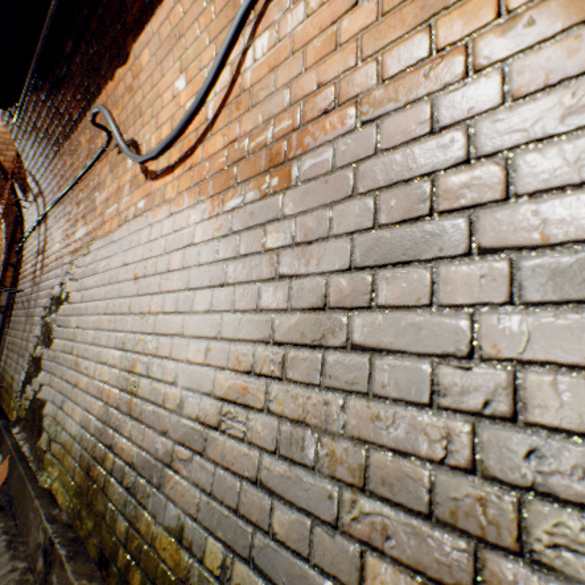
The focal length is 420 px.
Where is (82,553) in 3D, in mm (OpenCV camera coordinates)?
(-964, 1192, 2154)

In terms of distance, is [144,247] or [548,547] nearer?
[548,547]

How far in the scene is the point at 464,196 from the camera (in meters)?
0.78

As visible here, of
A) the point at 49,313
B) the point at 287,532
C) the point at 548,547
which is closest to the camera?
the point at 548,547

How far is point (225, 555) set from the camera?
1.27 m

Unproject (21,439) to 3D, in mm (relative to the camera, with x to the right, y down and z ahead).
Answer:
(-2405, 1276, 4070)

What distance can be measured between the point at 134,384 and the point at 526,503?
5.85 ft

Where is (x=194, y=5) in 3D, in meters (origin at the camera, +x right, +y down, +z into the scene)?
(-0.47, -1.38, 1.92)

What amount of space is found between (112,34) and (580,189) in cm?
311

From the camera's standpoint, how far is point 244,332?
4.45 ft

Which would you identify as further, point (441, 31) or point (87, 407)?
point (87, 407)

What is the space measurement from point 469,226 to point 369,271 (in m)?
0.26

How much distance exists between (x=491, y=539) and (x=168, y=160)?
203cm

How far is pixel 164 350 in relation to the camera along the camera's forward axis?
1845mm

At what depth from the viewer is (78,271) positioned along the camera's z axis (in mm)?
3395

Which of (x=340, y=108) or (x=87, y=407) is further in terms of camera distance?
(x=87, y=407)

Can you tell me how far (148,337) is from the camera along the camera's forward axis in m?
2.02

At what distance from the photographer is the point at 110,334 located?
251 centimetres

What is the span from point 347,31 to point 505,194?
28.1 inches

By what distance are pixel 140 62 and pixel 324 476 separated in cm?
258

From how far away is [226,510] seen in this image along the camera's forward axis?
1.30 metres

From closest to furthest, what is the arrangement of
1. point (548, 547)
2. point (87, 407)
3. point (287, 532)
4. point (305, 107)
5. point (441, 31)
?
point (548, 547) < point (441, 31) < point (287, 532) < point (305, 107) < point (87, 407)

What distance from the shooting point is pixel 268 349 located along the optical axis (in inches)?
48.8
